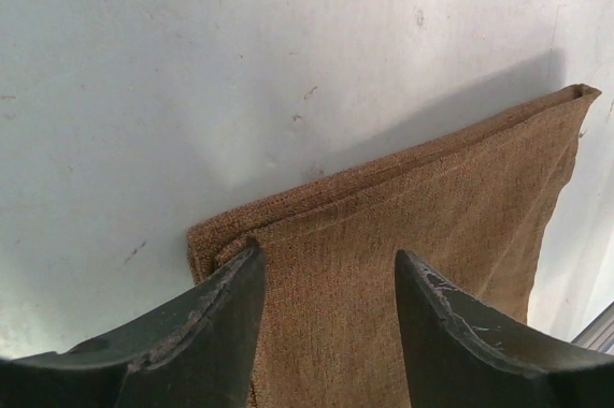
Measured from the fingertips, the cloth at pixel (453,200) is 80 mm away.
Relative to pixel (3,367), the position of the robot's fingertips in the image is higher.
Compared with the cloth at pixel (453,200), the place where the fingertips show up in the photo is lower.
